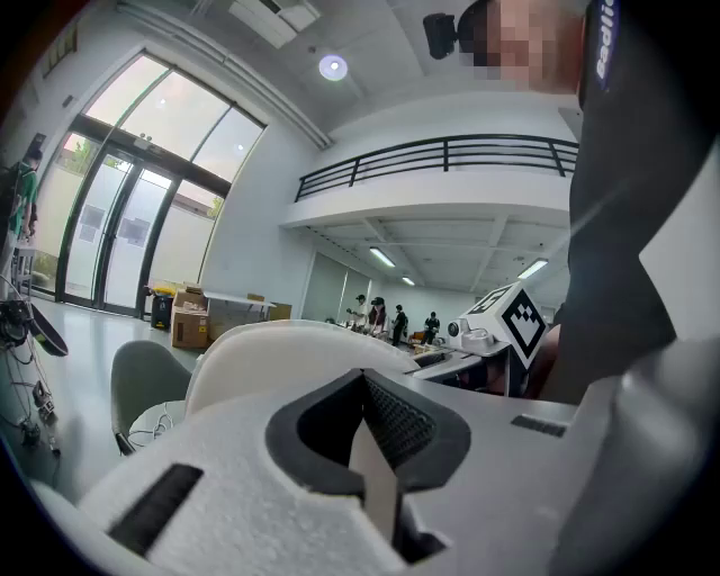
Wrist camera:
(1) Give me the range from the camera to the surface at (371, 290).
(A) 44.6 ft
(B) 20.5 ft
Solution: (B) 20.5 ft
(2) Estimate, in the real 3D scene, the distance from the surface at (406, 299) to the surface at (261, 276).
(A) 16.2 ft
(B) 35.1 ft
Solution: (A) 16.2 ft
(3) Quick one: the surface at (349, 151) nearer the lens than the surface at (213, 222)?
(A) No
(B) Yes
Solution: (A) No
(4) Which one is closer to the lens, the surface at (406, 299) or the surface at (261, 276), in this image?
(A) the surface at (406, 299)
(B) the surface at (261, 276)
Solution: (B) the surface at (261, 276)
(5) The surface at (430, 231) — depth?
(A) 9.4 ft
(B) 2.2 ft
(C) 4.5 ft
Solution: (A) 9.4 ft
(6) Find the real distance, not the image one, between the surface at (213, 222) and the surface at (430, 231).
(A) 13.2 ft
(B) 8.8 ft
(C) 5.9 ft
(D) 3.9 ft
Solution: (A) 13.2 ft
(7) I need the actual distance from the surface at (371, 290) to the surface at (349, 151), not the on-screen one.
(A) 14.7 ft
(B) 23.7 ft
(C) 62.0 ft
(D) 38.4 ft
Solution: (A) 14.7 ft
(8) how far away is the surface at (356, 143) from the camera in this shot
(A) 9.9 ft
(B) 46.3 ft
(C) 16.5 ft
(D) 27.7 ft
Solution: (A) 9.9 ft
